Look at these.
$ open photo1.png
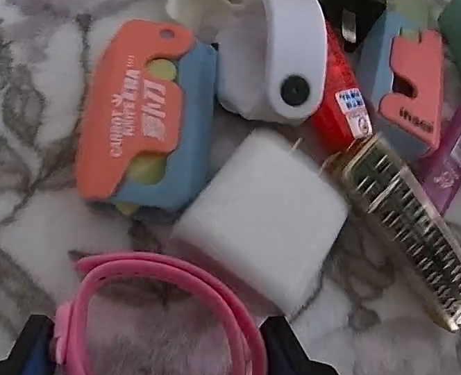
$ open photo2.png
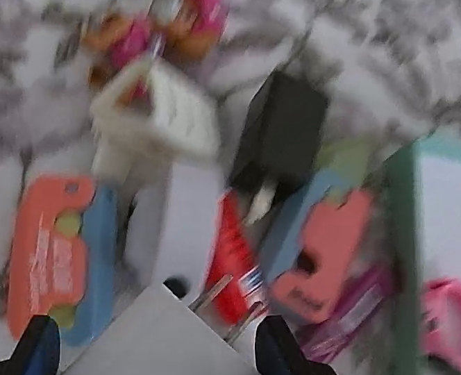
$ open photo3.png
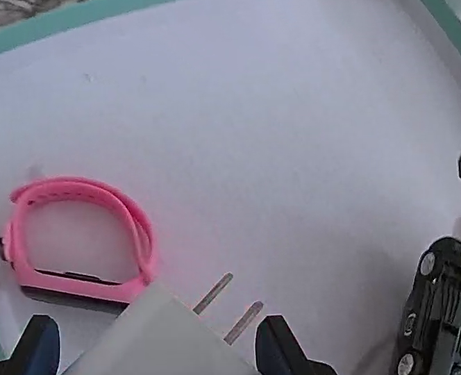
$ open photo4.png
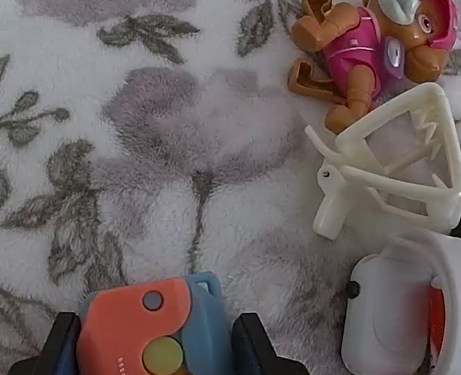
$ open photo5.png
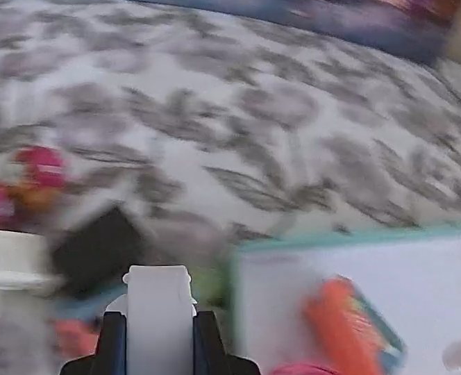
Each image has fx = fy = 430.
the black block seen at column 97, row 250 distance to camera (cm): 22
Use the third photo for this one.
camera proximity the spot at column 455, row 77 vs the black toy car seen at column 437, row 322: black toy car seen at column 437, row 322
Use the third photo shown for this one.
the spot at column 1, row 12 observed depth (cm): 20
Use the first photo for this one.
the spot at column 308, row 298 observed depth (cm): 14
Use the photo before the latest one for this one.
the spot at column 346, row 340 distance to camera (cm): 13
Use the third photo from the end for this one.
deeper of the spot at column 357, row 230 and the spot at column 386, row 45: spot at column 386, row 45
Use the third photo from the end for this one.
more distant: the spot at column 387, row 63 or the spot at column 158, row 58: spot at column 387, row 63
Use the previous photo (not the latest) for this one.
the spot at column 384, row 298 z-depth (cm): 13
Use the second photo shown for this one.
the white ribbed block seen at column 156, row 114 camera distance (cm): 15
